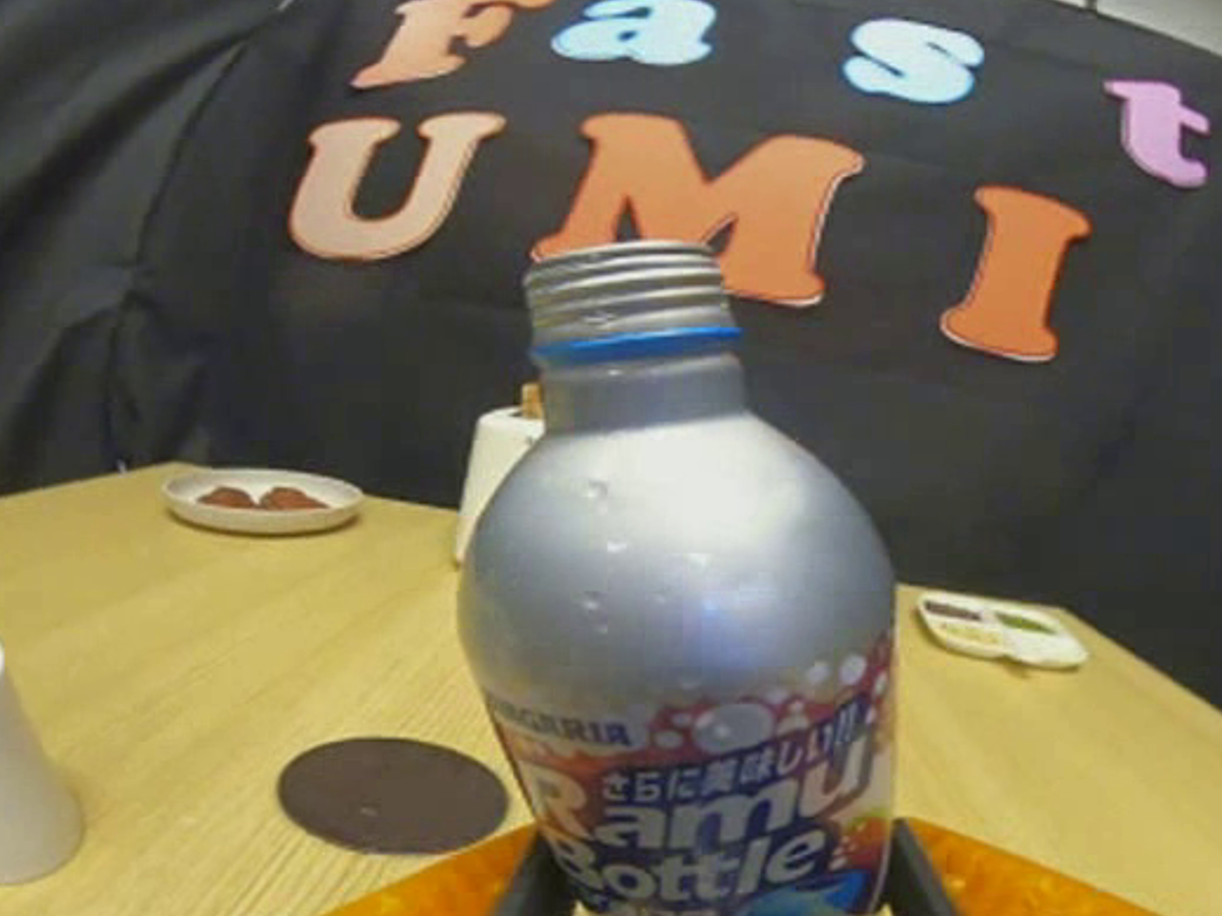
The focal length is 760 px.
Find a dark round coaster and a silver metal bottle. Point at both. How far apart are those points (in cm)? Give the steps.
Dark round coaster: at (384, 797), depth ~ 25.5 cm
Silver metal bottle: at (676, 566), depth ~ 9.2 cm
Gap across the image ~ 15.8 cm
Depth gap = 25.5 - 9.2 = 16.3 cm
Straight-line distance = sqrt(gap across the image**2 + depth gap**2) = sqrt(15.8**2 + 16.3**2) = 22.7 cm
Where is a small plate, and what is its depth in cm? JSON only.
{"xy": [248, 519], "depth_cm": 56.8}
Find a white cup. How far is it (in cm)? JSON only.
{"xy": [509, 432], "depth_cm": 65.2}
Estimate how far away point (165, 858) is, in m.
0.180
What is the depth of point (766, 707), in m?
0.095
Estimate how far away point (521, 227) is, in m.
0.819
